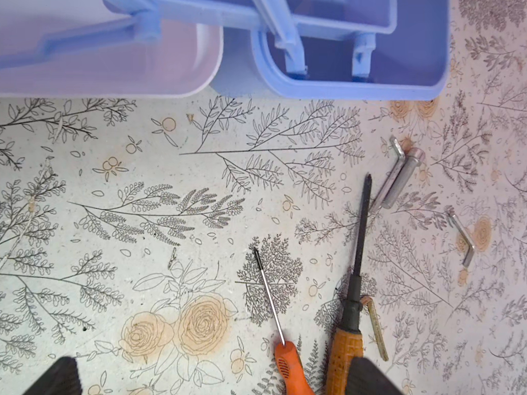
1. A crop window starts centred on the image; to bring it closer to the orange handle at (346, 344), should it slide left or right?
right
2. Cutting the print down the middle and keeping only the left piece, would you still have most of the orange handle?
no
